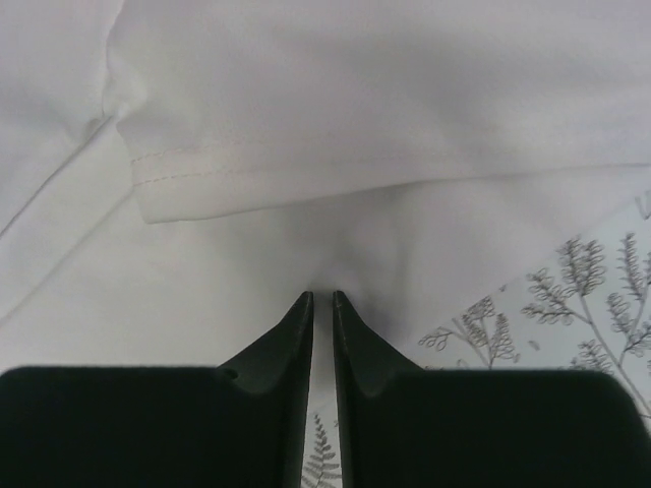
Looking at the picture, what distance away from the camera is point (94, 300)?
164mm

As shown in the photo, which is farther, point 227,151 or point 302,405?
point 227,151

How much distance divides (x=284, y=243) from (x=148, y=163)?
0.056 metres

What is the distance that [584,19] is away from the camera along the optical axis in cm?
11.5

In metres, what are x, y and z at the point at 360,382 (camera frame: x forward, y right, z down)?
(0.066, 0.006, 0.022)

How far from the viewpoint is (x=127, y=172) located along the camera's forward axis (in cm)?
14.5

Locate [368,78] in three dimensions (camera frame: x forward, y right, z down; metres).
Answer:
(0.127, 0.014, -0.054)

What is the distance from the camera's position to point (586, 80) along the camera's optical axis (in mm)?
120

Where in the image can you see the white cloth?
[356, 90]

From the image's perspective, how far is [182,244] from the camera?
152 millimetres

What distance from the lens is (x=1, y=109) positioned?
0.142 meters

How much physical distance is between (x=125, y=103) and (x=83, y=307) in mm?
87

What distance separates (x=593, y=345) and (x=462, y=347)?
4.7 cm

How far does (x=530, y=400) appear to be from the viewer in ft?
0.105

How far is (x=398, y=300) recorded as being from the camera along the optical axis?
0.148 m

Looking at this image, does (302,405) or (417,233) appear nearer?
(302,405)

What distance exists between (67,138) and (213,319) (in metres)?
0.086
